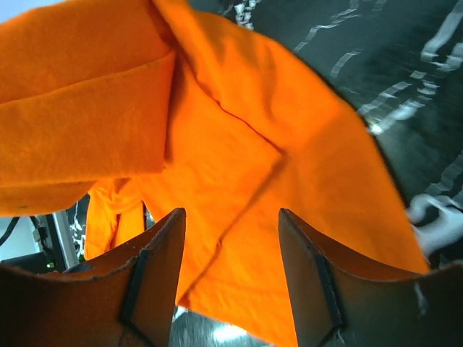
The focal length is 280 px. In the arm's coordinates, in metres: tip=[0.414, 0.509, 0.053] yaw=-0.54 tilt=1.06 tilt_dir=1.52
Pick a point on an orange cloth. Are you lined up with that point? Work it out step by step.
Orange cloth: at (156, 103)
Where the gripper would land if lowered straight down: (266, 208)
Gap right in the picture ≈ -0.067 m
Gap up in the picture ≈ 0.072 m
Picture right, in the arm's axes = (cos(yaw), sin(yaw)) = (cos(-0.54), sin(-0.54)) = (0.858, -0.514)
Picture up, in the arm's axes = (-sin(yaw), cos(yaw)) = (0.514, 0.858)
Move = gap right × picture right + gap up × picture up = -0.067 × (0.858, -0.514) + 0.072 × (0.514, 0.858) = (-0.020, 0.096) m
Goal = tip + move = (0.414, 0.509) + (-0.020, 0.096) = (0.394, 0.605) m
Length of the move = √((-0.020)² + 0.096²) = 0.098 m
Lined up (within 0.02 m)? 0.098 ≥ 0.02, so no
